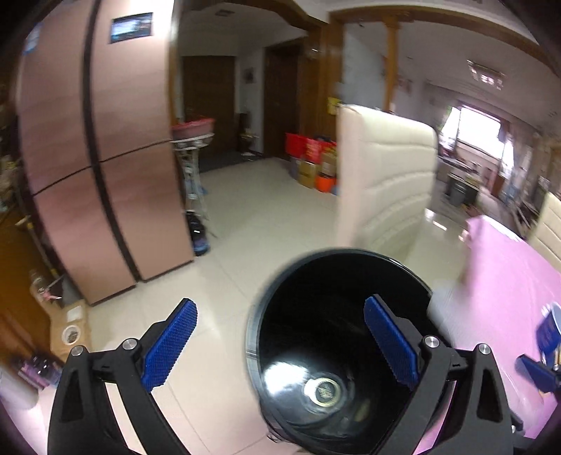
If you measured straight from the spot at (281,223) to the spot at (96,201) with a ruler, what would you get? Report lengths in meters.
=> 1.433 meters
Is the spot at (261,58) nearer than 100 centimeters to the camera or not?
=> no
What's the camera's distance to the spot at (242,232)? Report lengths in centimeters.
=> 172.4 centimeters
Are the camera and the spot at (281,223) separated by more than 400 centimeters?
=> no
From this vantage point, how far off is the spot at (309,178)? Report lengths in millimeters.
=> 2499 millimeters
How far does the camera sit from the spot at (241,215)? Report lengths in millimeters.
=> 1937 millimeters
